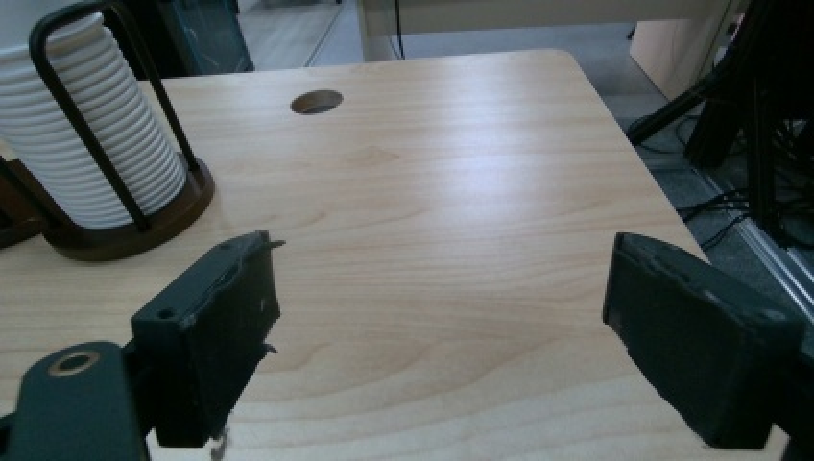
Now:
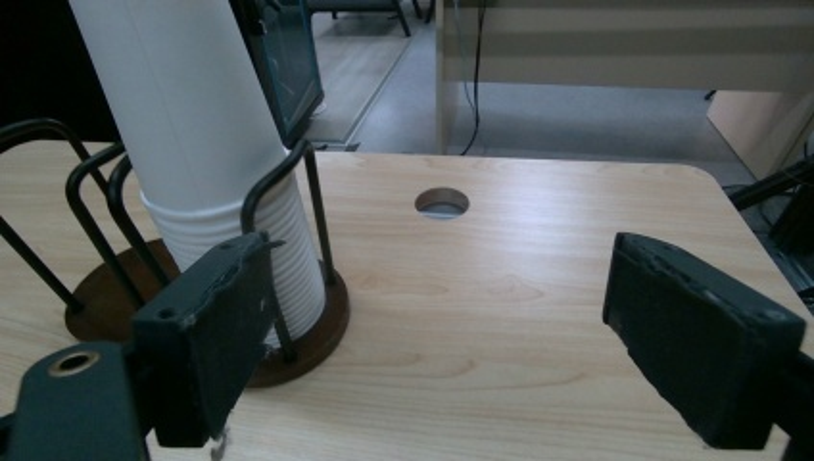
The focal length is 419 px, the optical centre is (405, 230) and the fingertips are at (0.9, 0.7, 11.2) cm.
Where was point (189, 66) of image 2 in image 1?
out of view
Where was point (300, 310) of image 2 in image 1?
[153, 190]
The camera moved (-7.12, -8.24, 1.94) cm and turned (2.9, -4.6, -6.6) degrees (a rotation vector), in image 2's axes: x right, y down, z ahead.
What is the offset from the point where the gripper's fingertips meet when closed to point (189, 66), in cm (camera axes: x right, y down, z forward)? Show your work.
Same point in image 1: out of view, so can't triangulate
Depth ≈ 16.0 cm
Right of the camera ≈ -8.4 cm
Down from the camera ≈ -6.3 cm
From the fingertips = (right, down, depth) - fingertips = (-8.4, -6.3, 16.0) - (0.9, 0.7, 11.2) = (-9.3, -7.0, 4.8) cm
Between the fingers? no
